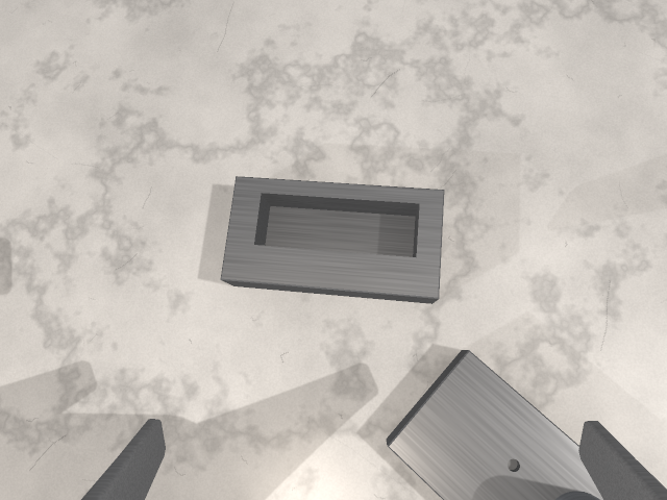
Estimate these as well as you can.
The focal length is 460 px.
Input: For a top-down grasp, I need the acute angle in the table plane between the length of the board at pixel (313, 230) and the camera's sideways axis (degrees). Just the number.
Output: 6
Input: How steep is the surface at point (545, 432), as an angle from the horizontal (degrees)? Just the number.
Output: 0
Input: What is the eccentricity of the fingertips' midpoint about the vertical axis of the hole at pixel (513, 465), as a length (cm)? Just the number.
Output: 5.4
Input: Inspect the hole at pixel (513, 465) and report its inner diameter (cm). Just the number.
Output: 0.4
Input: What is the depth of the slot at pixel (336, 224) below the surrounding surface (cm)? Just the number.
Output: 1.8
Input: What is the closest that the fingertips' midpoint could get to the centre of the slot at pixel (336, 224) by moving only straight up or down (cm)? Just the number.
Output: 7.2
